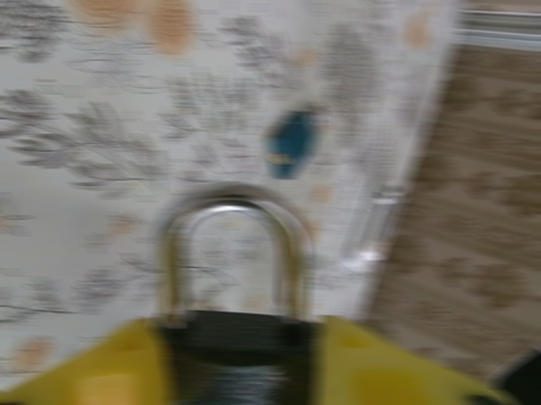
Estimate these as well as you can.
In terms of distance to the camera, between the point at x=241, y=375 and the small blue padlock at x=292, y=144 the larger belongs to the small blue padlock at x=292, y=144.
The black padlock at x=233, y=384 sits 0.078m from the camera.
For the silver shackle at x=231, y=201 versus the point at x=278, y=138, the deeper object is the point at x=278, y=138.
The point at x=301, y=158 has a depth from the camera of 0.338m.
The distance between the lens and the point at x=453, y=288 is 0.706m.
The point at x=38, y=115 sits 0.163m from the camera.
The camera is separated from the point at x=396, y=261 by 0.748m.
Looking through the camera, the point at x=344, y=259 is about 0.547m away.
